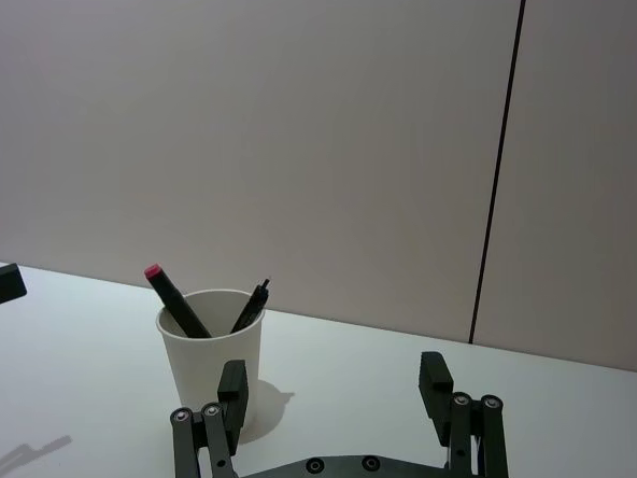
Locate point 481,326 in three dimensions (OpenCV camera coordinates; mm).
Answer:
(194, 105, 500)

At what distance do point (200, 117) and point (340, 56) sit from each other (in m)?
0.191

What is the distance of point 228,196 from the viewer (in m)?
0.553

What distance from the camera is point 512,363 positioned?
479mm

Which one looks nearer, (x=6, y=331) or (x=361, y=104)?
(x=361, y=104)

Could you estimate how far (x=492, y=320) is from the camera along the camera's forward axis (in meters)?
0.494

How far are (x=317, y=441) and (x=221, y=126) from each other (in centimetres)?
37.2

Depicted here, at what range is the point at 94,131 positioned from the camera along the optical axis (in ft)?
1.911

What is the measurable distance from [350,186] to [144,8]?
1.055 ft

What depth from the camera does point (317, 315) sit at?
0.569 m

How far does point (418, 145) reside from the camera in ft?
1.498

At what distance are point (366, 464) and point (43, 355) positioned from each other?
20.26 inches

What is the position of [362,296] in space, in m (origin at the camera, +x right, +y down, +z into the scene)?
(0.055, 0.074, 0.539)

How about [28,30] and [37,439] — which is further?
[28,30]

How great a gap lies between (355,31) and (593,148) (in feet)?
0.859

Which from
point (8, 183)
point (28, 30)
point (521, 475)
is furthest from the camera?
point (8, 183)

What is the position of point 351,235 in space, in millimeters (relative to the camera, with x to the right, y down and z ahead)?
(40, -4, 516)

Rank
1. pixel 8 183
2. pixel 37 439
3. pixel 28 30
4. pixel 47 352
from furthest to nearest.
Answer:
pixel 8 183 > pixel 28 30 > pixel 47 352 > pixel 37 439

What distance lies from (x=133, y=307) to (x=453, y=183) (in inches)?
17.76

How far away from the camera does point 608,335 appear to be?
1.496 ft

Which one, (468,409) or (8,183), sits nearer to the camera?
(468,409)

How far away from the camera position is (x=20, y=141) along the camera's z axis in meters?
0.626

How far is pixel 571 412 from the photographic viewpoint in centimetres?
41.0
